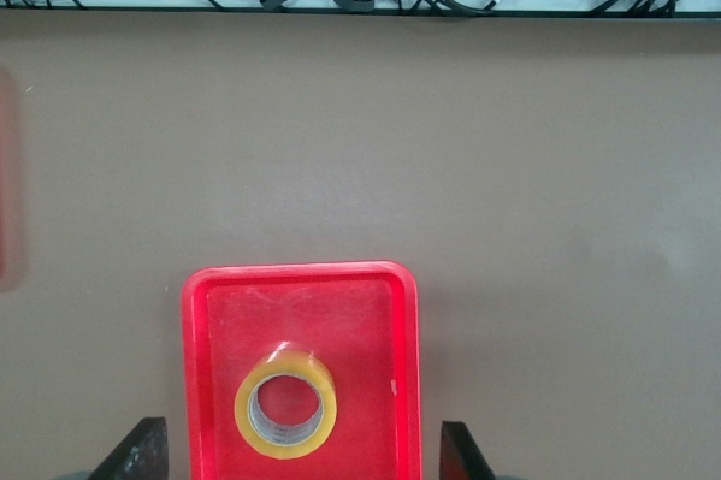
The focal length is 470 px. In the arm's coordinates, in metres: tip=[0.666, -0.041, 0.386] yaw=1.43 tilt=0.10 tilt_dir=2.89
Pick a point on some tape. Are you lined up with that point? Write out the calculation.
Tape: pixel (276, 440)
Spot straight below the gripper: (323, 309)
Gap right in the image ≈ -0.054 m
Gap up in the image ≈ -0.143 m
Image right, in the arm's axes = (cos(yaw), sin(yaw)) = (cos(1.43), sin(1.43)) = (0.140, 0.990)
Image up, in the arm's axes = (-sin(yaw), cos(yaw)) = (-0.990, 0.140)
Move = gap right * image right + gap up * image up = -0.054 * (0.140, 0.990) + (-0.143) * (-0.990, 0.140) = (0.134, -0.073) m
Target = tip + move = (0.666, -0.041) + (0.134, -0.073) = (0.800, -0.114) m
Length of the move = sqrt(0.134^2 + (-0.073)^2) = 0.153 m
Lined up (within 0.02 m)? 0.153 >= 0.02, so no
